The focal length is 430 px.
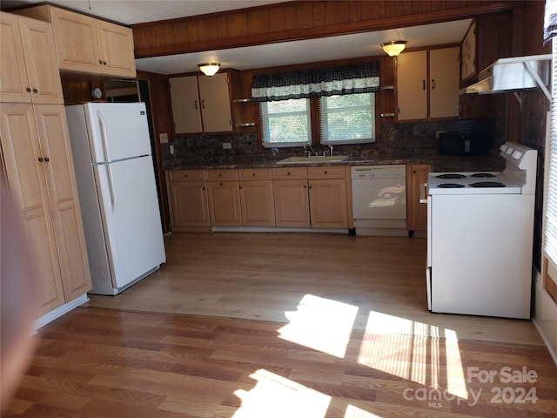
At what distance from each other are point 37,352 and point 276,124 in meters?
3.91

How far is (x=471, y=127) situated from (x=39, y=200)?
14.5ft

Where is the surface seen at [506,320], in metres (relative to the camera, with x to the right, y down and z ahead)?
(1.45, 0.71, 2.77)

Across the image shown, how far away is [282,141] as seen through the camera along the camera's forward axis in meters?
5.76

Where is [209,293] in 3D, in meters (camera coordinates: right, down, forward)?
(-0.56, 0.69, 3.54)

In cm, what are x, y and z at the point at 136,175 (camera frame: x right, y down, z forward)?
(-125, -29, 381)

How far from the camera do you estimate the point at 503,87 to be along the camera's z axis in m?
2.38

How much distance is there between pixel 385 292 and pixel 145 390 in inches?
73.6

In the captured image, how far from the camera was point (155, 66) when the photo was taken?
5.08 metres

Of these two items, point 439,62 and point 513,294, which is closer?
point 513,294

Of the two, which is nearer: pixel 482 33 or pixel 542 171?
pixel 542 171

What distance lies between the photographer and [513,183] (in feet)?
9.09

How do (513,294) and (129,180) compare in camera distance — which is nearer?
(513,294)

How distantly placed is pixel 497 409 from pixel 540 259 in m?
1.10

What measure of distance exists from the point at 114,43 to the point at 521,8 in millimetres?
3157

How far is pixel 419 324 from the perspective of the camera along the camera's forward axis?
2.79m

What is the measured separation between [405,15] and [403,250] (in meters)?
2.18

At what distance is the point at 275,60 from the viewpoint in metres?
5.05

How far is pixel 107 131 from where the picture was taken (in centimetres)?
346

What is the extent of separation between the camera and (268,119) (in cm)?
578

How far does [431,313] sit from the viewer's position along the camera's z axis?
2.92 m

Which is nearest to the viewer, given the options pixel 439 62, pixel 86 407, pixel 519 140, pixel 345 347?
pixel 86 407

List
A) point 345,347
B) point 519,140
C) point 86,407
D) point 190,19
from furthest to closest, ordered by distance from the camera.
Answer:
point 190,19, point 519,140, point 345,347, point 86,407
